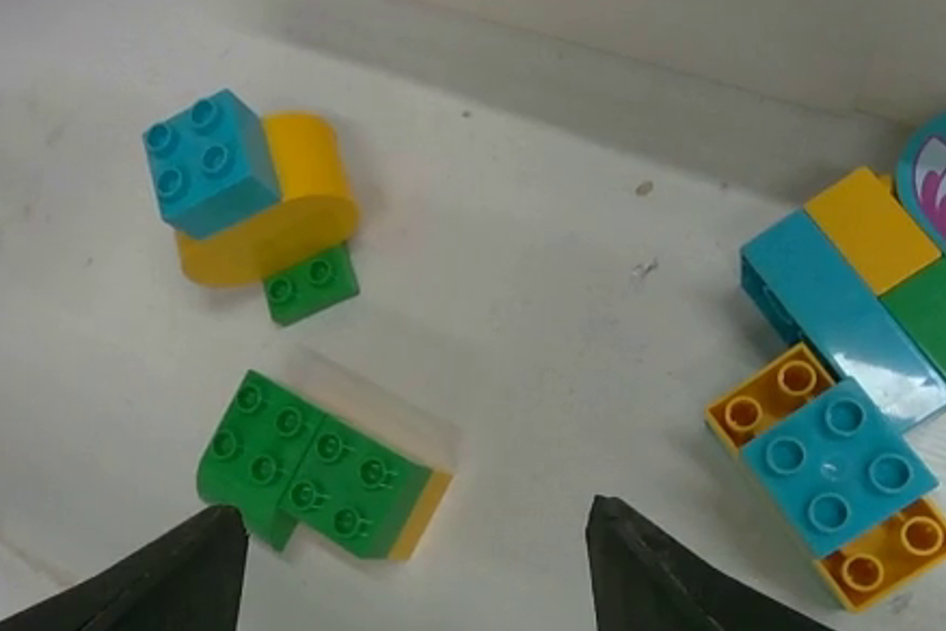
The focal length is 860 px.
<question>40 millimeters wide hole, the yellow lego at (860,219) pass or not
True or false?</question>
<answer>True</answer>
<question>Between the small green lego at (260,441) and the yellow lego at (860,219), what's the distance? I need it in mm.</question>
<answer>179 millimeters</answer>
<question>If you measured from the camera, would the yellow brick at (919,539) or the small green lego at (260,441) be closer?</question>
<answer>The yellow brick</answer>
<question>distance camera the yellow lego at (860,219)
I need it in mm.</question>
<answer>220 millimeters</answer>
